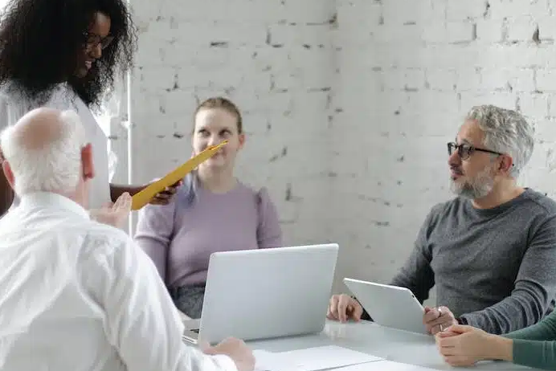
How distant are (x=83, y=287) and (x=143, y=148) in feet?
6.27

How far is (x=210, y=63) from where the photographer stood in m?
4.07

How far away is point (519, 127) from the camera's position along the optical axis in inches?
124

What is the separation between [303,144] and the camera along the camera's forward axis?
14.1 feet

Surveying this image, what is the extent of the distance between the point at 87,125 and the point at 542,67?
1.51 m

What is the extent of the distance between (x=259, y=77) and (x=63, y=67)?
1230 millimetres

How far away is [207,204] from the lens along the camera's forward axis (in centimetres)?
368

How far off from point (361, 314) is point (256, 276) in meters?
0.53

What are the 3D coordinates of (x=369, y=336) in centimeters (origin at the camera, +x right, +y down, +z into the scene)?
(23, 39, 287)

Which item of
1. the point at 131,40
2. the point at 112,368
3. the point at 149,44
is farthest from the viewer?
the point at 149,44

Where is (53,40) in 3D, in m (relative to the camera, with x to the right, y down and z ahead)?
(-0.62, -0.40, 3.09)

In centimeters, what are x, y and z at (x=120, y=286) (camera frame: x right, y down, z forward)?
(-29, 19, 207)

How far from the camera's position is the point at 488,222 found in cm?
316

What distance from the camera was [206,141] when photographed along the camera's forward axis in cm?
367

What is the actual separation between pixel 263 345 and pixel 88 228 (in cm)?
77

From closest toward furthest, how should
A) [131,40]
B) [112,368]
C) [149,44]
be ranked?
[112,368] → [131,40] → [149,44]

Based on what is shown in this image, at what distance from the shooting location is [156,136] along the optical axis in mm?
3976

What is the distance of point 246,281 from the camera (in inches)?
106

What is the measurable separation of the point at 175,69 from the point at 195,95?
12 cm

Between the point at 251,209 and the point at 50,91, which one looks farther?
the point at 251,209

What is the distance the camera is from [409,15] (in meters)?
4.07

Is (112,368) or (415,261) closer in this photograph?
(112,368)

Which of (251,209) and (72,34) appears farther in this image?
(251,209)
